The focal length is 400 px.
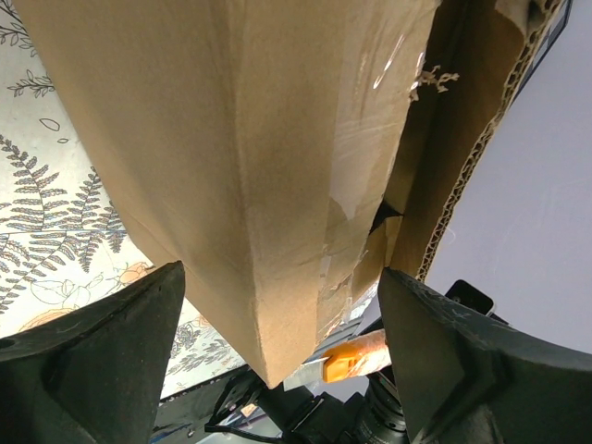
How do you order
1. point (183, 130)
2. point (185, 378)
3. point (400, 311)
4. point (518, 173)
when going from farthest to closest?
point (518, 173), point (185, 378), point (400, 311), point (183, 130)

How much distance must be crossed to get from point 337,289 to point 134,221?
102mm

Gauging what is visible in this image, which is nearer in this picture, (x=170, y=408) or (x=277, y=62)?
(x=277, y=62)

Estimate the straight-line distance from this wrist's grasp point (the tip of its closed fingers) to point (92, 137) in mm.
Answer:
94

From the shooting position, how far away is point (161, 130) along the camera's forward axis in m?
0.101

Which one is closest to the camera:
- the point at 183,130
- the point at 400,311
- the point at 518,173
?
the point at 183,130

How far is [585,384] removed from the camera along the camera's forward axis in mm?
46

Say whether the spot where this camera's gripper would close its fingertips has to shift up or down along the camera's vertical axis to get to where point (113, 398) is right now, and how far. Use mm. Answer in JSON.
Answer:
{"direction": "down", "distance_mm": 17}

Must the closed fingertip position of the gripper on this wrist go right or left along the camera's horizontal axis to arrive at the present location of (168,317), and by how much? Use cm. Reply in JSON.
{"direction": "left", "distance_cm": 3.4}

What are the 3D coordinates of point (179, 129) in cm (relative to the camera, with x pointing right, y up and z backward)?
(-2.7, 2.2, -9.3)

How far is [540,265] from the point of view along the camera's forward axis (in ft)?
2.184

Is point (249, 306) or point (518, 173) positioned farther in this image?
point (518, 173)

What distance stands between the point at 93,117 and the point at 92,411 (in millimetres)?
103

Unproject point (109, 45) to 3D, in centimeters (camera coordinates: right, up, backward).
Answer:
(-4.6, 4.3, -9.7)

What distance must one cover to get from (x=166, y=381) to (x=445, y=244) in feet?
1.843

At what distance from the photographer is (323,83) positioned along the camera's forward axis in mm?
80

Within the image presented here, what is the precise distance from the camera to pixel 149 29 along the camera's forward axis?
79mm

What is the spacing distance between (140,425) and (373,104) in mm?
97

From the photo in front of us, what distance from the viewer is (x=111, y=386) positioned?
0.083 m

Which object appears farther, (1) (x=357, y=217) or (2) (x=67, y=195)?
(2) (x=67, y=195)

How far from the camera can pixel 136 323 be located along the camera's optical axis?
0.317 feet

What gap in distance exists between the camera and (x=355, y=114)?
91 millimetres

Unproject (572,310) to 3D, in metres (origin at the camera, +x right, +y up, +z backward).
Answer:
(0.445, -0.143, -0.641)

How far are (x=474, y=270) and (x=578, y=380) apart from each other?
2.401 feet

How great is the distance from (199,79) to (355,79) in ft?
0.106

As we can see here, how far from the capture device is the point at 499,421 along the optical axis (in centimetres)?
6.5

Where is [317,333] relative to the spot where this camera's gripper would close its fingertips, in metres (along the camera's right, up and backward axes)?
(0.014, -0.029, -0.026)
